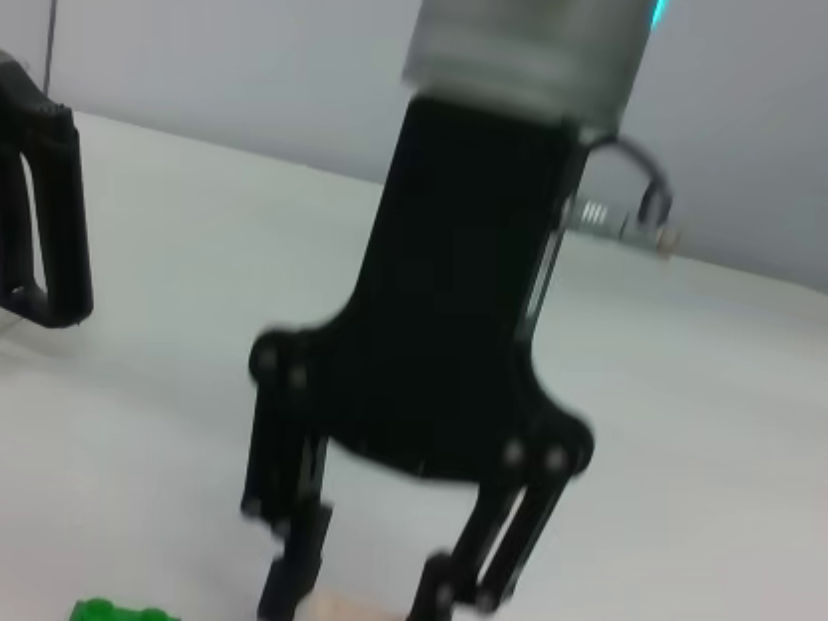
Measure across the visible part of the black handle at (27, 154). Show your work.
Real size ≈ 10.9 cm
Endpoints: (12, 60), (56, 327)
Apparent size = sqrt((56 - 12)^2 + (327 - 60)^2) = 271 px
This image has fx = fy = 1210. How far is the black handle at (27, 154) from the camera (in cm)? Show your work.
Depth = focal length * real size / apparent size = 1210 * 10.9 / 271 = 48.7 cm
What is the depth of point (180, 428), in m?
0.48
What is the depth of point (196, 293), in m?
0.62
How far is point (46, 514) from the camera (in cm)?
40.9
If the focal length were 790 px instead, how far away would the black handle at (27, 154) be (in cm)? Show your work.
Depth = focal length * real size / apparent size = 790 * 10.9 / 271 = 31.8 cm
